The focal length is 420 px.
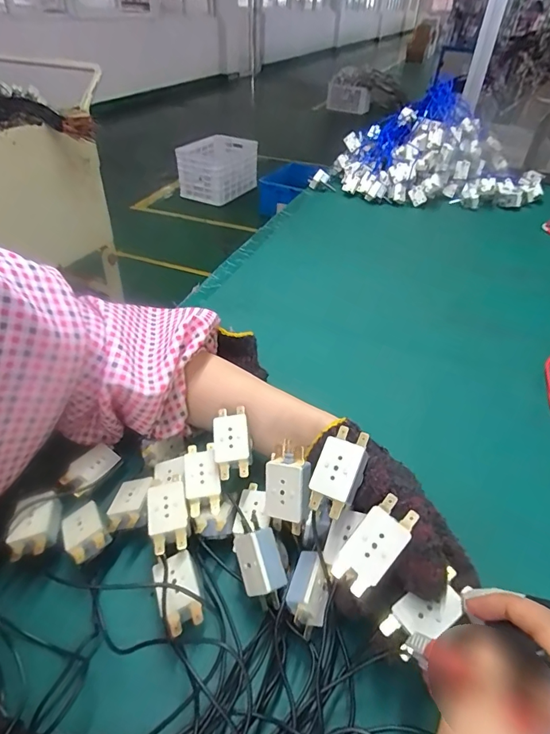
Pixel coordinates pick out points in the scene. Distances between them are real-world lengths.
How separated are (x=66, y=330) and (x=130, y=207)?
2491 mm

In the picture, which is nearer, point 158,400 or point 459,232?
point 158,400

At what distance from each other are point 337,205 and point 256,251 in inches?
12.34

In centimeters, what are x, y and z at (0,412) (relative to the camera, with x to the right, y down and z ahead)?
(-17.9, 2.9, 27.5)

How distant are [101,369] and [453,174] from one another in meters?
0.924

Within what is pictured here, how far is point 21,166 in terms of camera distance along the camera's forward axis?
46.56 inches

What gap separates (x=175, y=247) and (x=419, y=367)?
217.1cm

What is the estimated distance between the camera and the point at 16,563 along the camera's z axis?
311mm

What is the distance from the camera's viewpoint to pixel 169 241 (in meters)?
2.471

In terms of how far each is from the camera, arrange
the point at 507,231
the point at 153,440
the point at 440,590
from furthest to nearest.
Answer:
1. the point at 507,231
2. the point at 153,440
3. the point at 440,590

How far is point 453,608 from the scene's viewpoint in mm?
253

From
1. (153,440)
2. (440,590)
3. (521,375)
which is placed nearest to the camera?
(440,590)

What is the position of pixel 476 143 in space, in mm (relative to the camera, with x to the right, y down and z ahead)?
(448, -495, 936)

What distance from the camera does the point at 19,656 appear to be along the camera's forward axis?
0.270 metres

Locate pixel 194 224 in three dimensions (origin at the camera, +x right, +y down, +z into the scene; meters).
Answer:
(-0.479, -0.851, 2.525)

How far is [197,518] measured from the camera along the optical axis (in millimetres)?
318

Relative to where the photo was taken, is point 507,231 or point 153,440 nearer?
point 153,440

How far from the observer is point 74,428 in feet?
1.217

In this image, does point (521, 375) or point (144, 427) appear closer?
point (144, 427)

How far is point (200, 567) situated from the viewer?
1.002 ft

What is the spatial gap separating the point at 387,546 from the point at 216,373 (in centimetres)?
20.4

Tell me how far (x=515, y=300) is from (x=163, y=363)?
0.591 m

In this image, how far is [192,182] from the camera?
2681 millimetres
